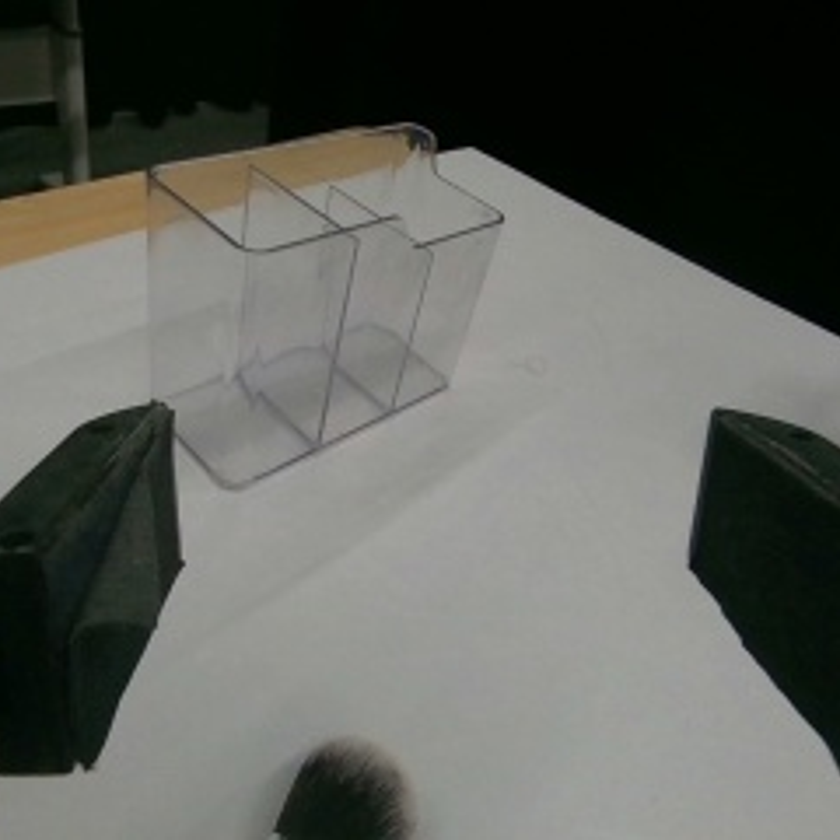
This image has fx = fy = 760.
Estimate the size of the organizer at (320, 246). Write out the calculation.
Real span ≈ 13.2 cm
Opposite edges: (153, 334), (483, 272)
Span in the image = √((483 − 153)² + (334 − 272)²) = 336 px
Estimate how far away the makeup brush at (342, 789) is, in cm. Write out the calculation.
Real span ≈ 2.9 cm
Opposite edges: (292, 789), (407, 789)
Span in the image = 407 − 292 = 115 px
Depth = focal length × real span / span in the image = 760 × 2.9 / 115 = 19.2 cm
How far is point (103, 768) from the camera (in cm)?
20.3
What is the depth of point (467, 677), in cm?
24.4
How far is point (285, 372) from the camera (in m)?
0.263
